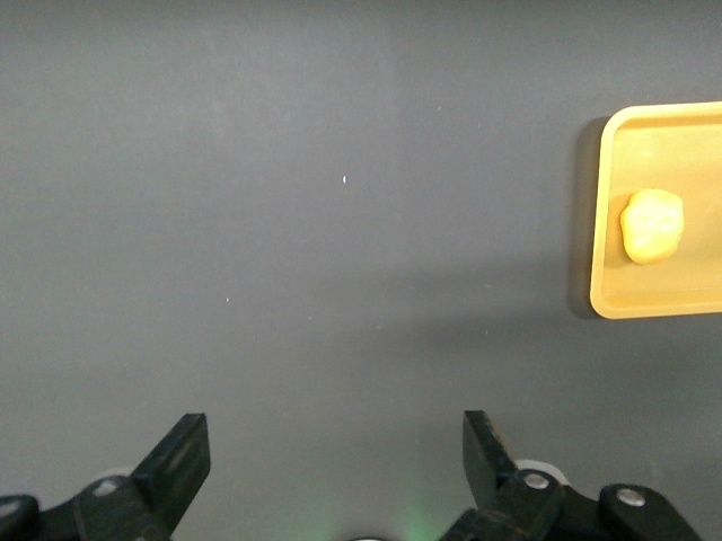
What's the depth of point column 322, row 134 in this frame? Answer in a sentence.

The range from the camera to point column 322, row 134 is 530 mm.

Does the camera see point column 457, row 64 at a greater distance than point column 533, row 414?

No.

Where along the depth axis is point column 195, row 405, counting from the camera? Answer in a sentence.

Looking through the camera, point column 195, row 405 is about 610 mm away.

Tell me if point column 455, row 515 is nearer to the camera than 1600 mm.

Yes.

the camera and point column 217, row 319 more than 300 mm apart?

Yes.

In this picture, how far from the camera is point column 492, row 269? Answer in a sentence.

The camera is separated from point column 492, row 269 by 577 mm.

